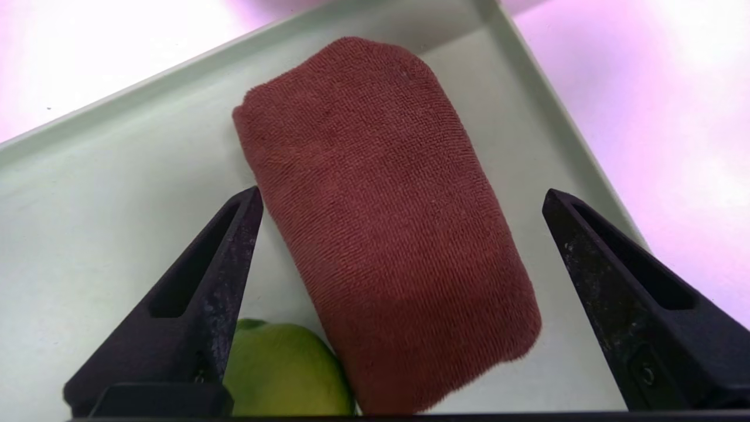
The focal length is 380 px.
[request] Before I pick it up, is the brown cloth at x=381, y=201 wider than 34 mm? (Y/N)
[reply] Y
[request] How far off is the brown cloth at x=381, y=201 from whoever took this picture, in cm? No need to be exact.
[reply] 12 cm
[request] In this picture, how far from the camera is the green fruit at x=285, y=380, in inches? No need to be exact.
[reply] 5 in
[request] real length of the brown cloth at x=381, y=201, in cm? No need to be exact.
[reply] 12 cm
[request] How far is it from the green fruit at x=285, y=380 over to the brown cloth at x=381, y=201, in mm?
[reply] 63 mm
